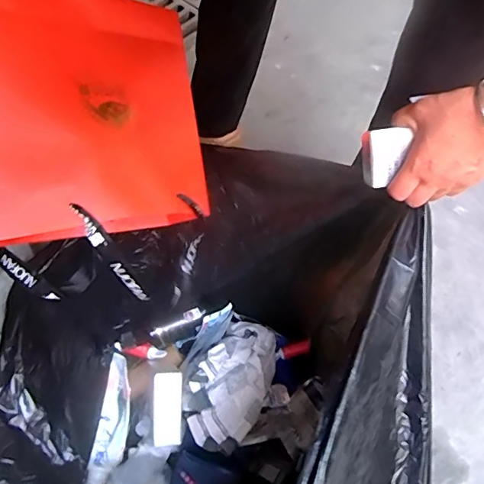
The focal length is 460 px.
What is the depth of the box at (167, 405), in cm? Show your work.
Edges: (167, 372), (167, 447)
Real span ≈ 10.7 cm
Apparent span = 447 - 372 = 75 px
Depth = focal length * real span / apparent span = 460 * 10.7 / 75 = 65.6 cm
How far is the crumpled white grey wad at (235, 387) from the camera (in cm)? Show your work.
Edges: (254, 323), (204, 450)
Real span ≈ 20.5 cm
Apparent span = sqrt((254 - 204)^2 + (450 - 323)^2) = 136 px
Depth = focal length * real span / apparent span = 460 * 20.5 / 136 = 69.3 cm
